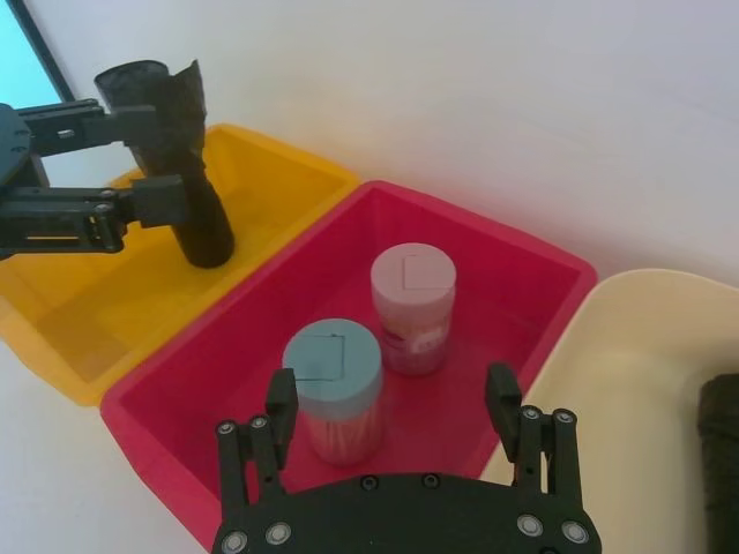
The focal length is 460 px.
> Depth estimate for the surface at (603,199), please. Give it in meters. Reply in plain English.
0.297 m.
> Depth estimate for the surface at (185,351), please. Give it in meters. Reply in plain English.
0.257 m.
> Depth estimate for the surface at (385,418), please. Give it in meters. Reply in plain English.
0.290 m.
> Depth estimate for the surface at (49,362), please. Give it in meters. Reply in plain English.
0.252 m.
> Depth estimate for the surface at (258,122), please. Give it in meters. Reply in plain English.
0.458 m.
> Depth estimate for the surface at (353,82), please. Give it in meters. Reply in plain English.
0.360 m.
